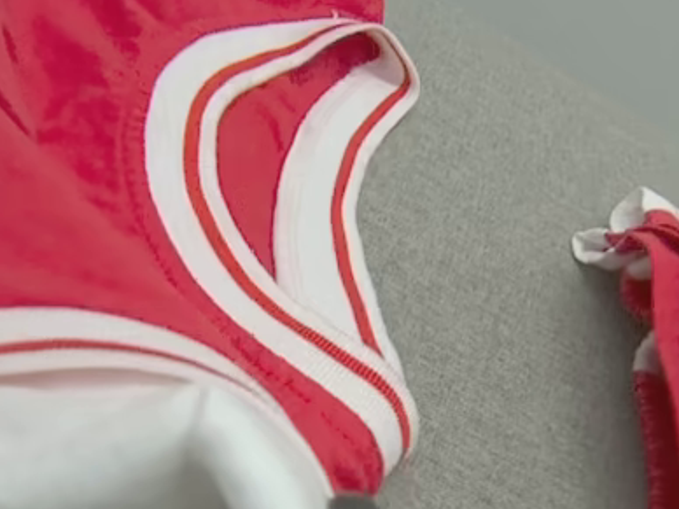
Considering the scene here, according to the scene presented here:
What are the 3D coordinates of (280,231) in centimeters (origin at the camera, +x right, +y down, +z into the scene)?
(-1.4, -0.5, 19.6)

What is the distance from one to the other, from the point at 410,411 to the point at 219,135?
0.257 feet

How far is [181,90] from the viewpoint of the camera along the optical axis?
0.205 metres

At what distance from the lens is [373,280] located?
212mm

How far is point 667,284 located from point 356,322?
3.00 inches

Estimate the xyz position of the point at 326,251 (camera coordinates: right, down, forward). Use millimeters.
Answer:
(-3, 0, 201)

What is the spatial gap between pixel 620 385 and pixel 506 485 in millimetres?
58

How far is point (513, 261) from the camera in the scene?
246 mm

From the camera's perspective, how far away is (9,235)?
5.25 inches

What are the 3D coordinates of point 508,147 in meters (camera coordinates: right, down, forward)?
(0.054, -0.034, 0.291)

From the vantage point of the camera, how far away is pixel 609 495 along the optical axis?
0.653ft

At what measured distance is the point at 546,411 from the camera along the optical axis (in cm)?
20.8

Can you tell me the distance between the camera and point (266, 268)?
18.6cm

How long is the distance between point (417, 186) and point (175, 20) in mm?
79

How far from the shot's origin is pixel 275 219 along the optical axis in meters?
0.199

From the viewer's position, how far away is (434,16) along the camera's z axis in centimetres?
34.0
